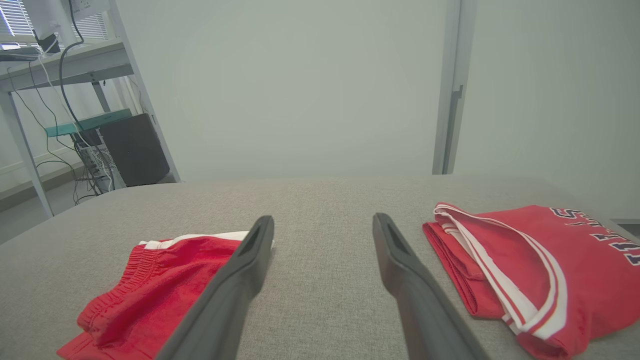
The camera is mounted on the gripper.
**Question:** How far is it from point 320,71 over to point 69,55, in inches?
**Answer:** 35.5 in

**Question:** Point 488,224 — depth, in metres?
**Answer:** 0.282 m

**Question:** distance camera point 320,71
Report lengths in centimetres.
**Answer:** 73.2 cm

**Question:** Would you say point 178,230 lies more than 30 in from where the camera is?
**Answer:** no

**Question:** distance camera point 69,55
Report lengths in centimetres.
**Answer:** 82.2 cm

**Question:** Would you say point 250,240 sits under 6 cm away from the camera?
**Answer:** no

